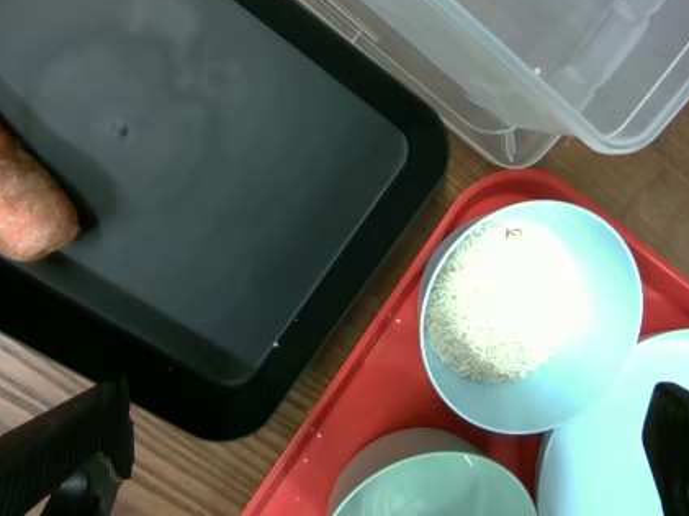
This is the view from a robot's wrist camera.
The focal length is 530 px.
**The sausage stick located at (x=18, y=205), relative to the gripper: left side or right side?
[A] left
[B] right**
A

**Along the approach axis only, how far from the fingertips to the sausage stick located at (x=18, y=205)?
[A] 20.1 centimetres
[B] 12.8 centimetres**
B

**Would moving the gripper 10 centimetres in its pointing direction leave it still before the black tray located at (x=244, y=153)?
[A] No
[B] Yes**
B

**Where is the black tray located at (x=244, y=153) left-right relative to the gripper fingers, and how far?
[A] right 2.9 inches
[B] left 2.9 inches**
B

